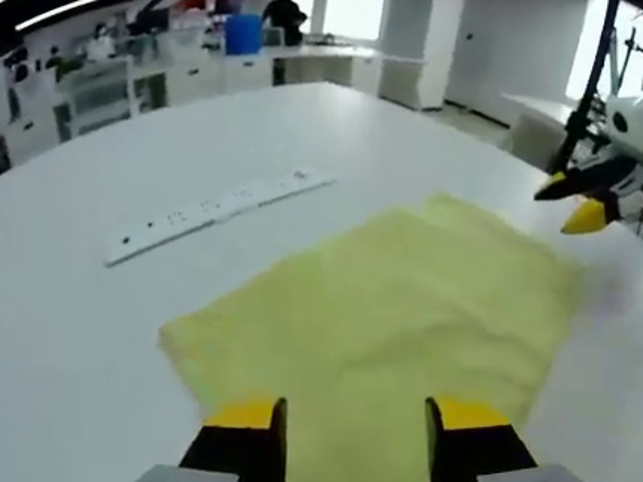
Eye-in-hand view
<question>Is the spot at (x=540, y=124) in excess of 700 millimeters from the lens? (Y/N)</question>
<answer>Y</answer>
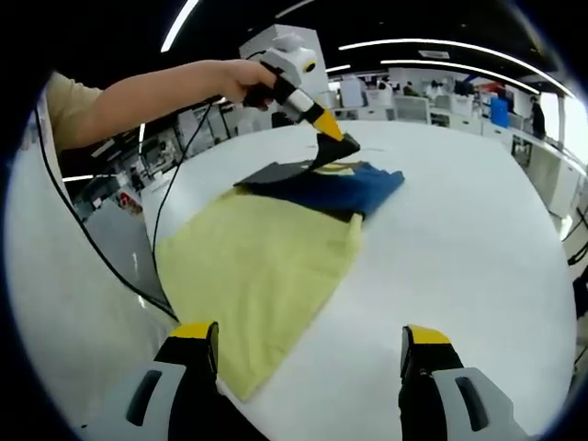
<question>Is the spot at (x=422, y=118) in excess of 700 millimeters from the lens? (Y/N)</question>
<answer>Y</answer>
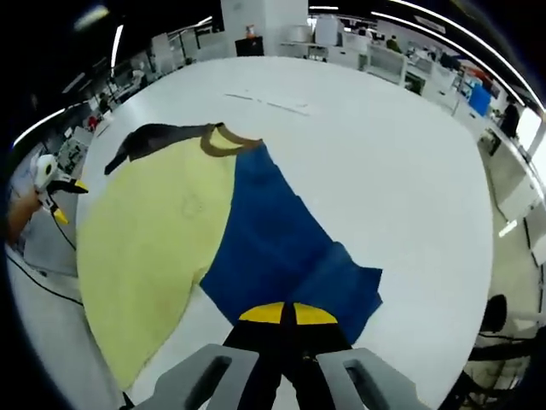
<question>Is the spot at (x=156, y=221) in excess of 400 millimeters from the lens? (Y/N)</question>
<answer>N</answer>
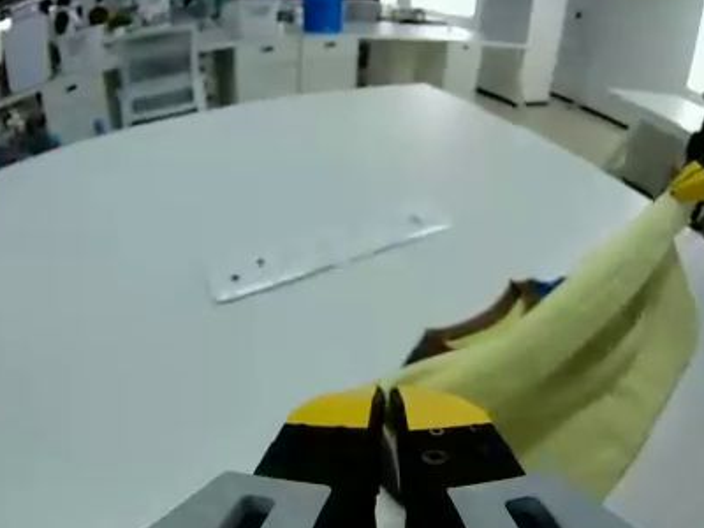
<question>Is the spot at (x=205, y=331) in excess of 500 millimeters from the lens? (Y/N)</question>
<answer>N</answer>
